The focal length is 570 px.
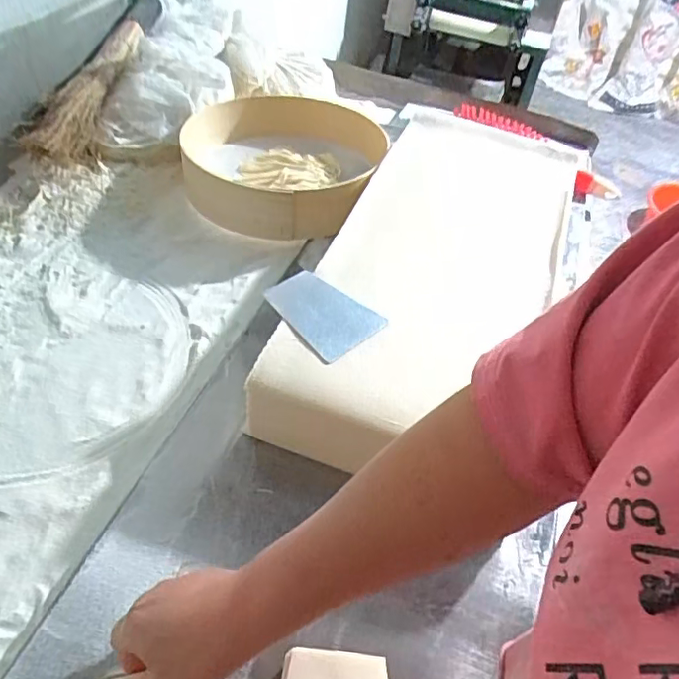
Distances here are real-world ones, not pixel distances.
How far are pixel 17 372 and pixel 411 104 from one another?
0.925 metres

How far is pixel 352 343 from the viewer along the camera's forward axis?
0.543 meters

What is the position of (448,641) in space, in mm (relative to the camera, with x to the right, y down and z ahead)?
(85, 235, 442)

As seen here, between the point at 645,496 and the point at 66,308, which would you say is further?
the point at 66,308

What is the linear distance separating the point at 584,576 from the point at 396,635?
0.282 metres

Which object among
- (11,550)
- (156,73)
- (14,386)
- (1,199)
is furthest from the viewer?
(156,73)

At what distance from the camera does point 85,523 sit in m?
0.477

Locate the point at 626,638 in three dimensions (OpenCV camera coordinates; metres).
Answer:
(0.092, 0.097, 0.183)

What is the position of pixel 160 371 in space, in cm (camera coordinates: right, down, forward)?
(-19.1, 3.4, 60.6)

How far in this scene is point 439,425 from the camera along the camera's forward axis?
0.330m

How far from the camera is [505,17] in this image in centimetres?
235.9

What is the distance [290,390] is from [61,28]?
58.5cm

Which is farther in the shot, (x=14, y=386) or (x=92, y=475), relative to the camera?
(x=14, y=386)

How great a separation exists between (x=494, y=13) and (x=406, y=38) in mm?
428

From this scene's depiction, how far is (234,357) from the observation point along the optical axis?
24.05 inches

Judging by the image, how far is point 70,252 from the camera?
71.1 cm

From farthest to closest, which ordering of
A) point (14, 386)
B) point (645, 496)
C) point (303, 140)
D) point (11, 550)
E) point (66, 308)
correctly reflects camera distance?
point (303, 140)
point (66, 308)
point (14, 386)
point (11, 550)
point (645, 496)

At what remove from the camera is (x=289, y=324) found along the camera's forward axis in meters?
0.541

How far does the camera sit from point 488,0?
7.131 feet

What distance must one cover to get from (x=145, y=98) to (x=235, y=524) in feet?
2.023

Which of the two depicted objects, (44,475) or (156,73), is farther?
(156,73)

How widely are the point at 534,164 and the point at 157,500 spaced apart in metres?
0.757

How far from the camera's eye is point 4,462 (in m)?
0.515
